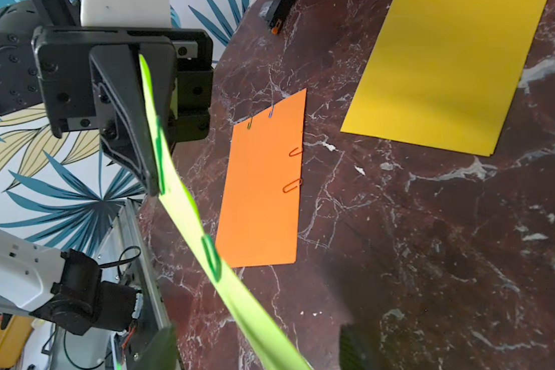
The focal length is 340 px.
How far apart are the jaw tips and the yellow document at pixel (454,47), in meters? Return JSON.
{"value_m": 0.306}
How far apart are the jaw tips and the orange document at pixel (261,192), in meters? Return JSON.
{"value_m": 0.335}
